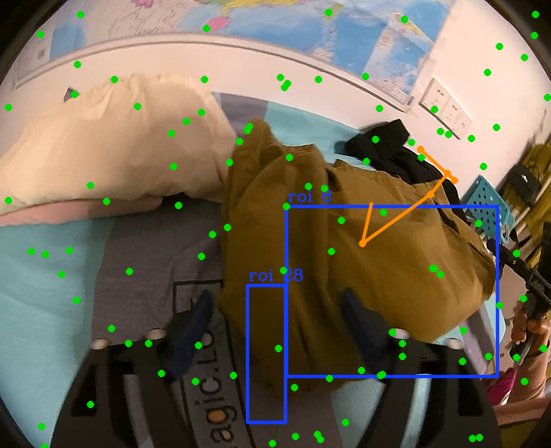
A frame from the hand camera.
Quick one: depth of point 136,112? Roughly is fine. Roughly 13cm.
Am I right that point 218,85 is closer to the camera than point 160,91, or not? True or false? False
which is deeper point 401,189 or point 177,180 Point 401,189.
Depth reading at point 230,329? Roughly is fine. Around 14cm.
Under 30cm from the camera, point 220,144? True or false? True
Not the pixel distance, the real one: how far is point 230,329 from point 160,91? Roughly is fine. 24cm
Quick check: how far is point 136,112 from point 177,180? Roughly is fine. 8cm
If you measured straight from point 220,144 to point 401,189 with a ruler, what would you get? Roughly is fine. About 26cm, straight-line.
